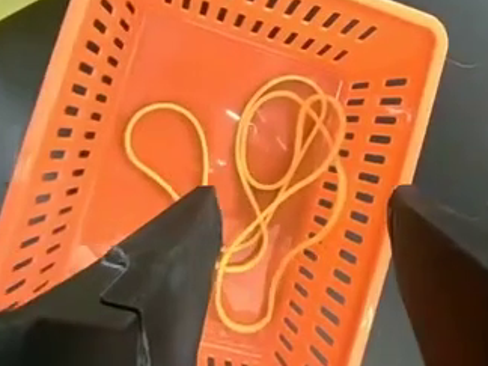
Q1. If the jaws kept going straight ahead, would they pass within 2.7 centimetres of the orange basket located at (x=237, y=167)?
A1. No.

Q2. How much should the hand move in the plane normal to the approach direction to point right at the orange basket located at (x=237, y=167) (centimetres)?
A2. Left: 2.3 centimetres; down: 3.0 centimetres.

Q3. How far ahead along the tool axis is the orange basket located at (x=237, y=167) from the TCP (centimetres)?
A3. 9.0 centimetres.

